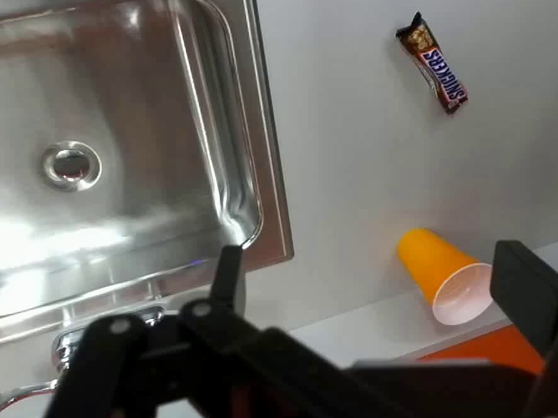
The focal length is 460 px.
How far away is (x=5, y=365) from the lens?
564mm

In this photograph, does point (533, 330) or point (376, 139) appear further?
point (376, 139)

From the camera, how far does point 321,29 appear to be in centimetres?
47.8

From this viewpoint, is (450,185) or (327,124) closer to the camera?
(327,124)

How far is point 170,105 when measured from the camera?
566 mm

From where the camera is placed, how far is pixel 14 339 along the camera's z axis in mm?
549

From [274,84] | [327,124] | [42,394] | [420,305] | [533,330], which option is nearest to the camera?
[533,330]

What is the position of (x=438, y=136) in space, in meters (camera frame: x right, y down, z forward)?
(0.202, -0.091, 0.582)

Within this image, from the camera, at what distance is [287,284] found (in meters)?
0.622

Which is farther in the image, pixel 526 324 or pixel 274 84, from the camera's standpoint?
pixel 274 84

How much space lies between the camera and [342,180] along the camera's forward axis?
57.0 cm

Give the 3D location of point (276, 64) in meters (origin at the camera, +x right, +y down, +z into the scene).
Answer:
(-0.003, -0.151, 0.480)

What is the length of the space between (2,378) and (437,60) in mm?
638

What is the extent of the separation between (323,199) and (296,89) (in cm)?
14.4

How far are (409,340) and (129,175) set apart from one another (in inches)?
17.53

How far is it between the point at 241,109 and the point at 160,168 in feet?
0.547

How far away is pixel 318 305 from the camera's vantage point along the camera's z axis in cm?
65.7

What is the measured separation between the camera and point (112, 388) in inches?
3.40

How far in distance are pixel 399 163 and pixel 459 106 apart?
0.316 ft

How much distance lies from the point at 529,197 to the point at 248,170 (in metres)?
0.428

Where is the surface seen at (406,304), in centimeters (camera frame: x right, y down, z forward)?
(19.0, 14.2, 68.9)

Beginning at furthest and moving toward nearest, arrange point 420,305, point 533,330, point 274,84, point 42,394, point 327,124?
1. point 420,305
2. point 42,394
3. point 327,124
4. point 274,84
5. point 533,330

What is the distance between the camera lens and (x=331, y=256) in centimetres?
62.2
